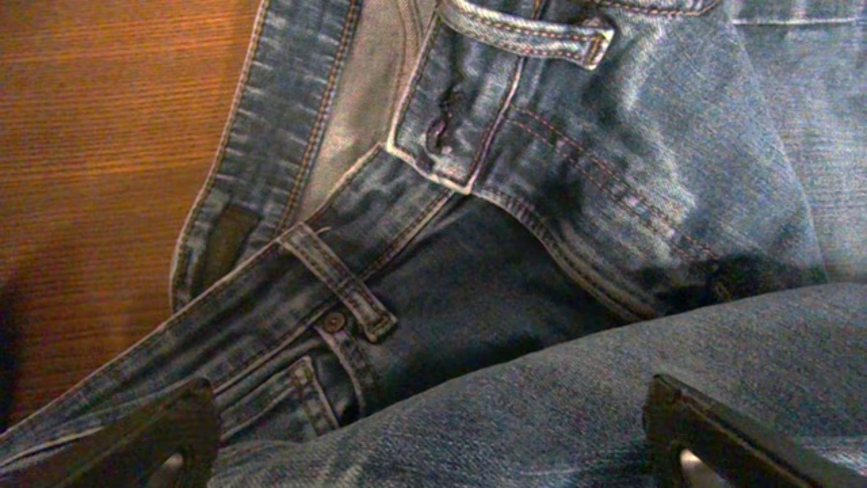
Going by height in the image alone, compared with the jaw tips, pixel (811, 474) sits lower.
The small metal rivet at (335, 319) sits 19.5 cm from the camera.
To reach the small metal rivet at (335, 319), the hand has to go left.
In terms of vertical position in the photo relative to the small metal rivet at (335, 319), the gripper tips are further down.
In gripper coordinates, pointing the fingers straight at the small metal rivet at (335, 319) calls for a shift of 4.4 cm left and 4.3 cm down.
